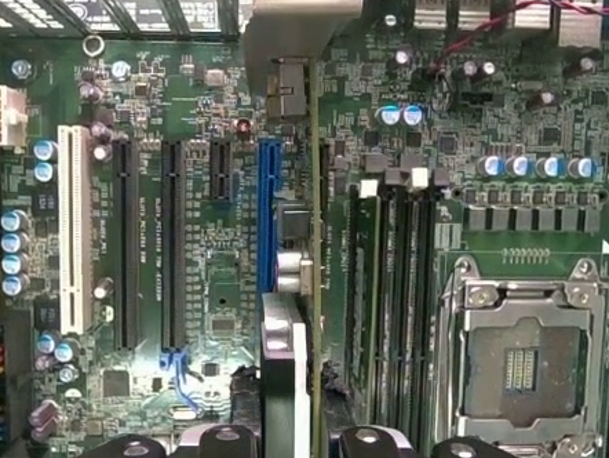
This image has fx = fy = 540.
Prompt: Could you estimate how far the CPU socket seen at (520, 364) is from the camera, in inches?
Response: About 10.0 in.

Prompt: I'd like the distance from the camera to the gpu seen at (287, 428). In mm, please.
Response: Somewhere near 131 mm.

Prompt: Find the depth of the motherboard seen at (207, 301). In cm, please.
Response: 23.7 cm from the camera.

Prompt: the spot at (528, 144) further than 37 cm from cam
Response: nope

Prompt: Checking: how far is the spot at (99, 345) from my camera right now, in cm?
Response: 23.2 cm, roughly.

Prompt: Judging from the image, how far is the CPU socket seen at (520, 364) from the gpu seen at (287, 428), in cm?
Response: About 15.9 cm.

